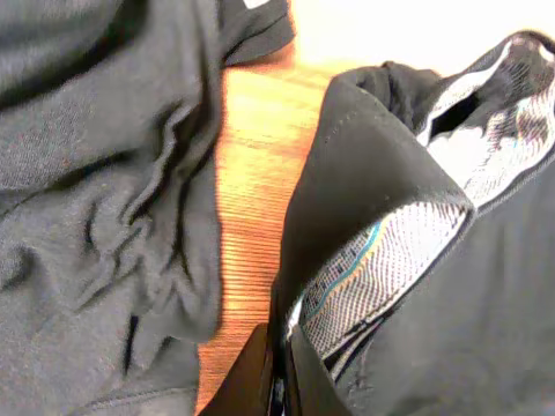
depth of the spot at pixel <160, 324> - 18 centimetres.
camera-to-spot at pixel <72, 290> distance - 16 centimetres.
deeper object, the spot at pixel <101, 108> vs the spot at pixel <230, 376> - The spot at pixel <101, 108>.
